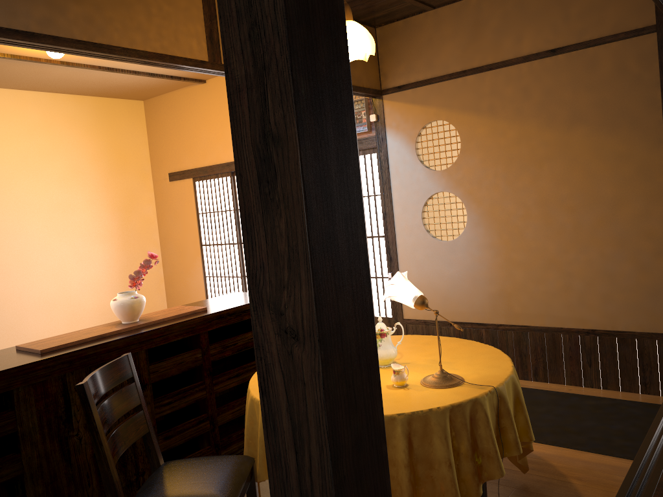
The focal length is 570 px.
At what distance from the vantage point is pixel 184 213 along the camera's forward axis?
22.9 ft

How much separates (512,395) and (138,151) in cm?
587

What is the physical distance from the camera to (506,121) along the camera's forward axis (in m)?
4.42

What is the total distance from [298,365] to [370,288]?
0.43ft

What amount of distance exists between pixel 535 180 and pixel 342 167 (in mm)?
3970

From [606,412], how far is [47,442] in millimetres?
3302

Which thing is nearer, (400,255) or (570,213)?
(570,213)

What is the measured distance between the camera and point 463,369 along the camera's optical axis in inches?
108

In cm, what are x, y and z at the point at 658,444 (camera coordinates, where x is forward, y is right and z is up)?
(232, 132, -86)

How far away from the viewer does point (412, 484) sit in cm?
222

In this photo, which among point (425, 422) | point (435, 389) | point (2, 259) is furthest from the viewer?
point (2, 259)

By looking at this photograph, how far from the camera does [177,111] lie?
22.5ft

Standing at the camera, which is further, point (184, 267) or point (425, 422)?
point (184, 267)

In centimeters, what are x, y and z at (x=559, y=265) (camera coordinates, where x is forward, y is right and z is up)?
(428, 170, -25)

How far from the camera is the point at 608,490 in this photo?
283cm

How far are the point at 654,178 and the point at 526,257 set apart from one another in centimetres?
104

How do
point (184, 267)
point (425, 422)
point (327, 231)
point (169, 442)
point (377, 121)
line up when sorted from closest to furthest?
point (327, 231), point (425, 422), point (169, 442), point (377, 121), point (184, 267)

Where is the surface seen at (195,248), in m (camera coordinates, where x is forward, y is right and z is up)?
(6.91, -1.63, -0.20)

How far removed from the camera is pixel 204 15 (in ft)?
11.6

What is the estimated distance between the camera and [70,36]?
287cm

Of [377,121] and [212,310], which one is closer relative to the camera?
[212,310]

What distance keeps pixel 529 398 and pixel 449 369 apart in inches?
67.7

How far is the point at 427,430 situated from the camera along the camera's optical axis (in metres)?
2.27
